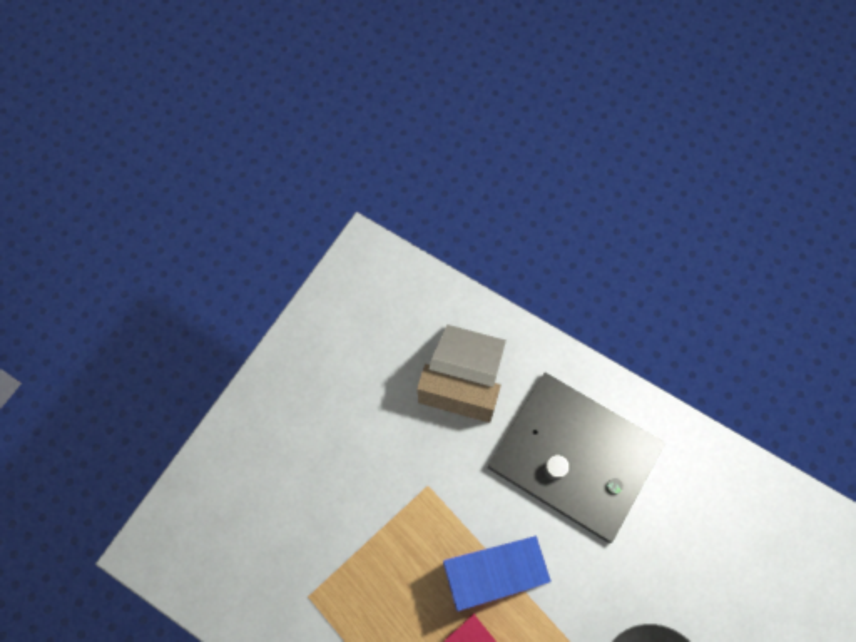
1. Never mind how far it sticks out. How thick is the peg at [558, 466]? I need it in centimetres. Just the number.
2.7
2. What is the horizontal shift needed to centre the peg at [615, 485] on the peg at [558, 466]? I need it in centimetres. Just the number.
7.8
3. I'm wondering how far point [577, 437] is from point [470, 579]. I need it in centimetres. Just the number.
23.2
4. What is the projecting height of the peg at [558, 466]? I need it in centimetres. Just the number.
2.9
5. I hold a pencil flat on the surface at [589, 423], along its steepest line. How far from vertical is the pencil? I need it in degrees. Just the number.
90
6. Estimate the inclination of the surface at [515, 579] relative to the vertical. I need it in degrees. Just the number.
62
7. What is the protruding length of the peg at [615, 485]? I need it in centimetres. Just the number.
0.9
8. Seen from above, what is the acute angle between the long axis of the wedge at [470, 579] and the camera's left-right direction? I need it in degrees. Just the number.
16
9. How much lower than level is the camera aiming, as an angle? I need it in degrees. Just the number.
71
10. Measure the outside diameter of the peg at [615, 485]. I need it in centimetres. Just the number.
1.9
